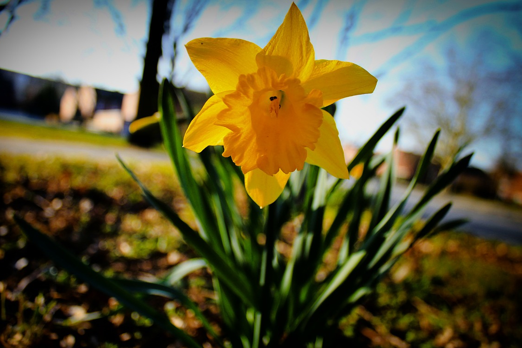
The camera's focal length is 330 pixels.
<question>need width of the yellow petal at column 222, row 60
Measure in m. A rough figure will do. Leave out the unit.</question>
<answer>0.03</answer>
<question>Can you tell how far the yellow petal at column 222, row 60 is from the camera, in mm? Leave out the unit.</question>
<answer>163</answer>
